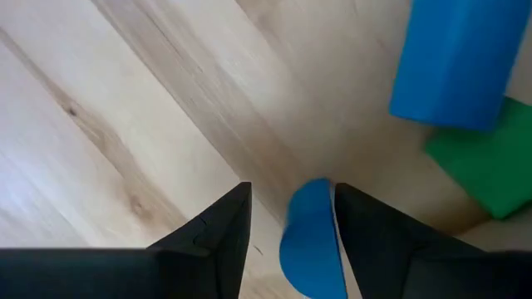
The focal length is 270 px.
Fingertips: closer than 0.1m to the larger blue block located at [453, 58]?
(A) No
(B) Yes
B
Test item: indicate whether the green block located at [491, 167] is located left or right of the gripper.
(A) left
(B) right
B
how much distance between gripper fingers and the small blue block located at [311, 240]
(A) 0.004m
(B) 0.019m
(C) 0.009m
B
